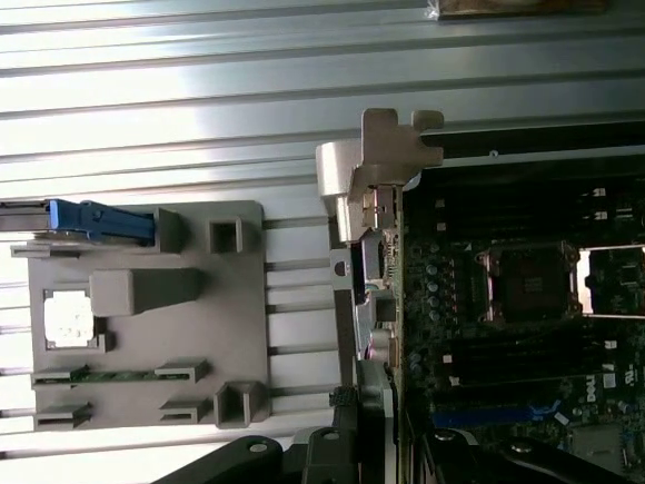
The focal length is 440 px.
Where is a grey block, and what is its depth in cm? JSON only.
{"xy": [122, 292], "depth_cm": 26.8}
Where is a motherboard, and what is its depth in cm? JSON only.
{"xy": [545, 319], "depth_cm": 39.8}
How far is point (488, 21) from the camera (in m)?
0.42
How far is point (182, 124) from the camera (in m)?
0.41
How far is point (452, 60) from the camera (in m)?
0.42
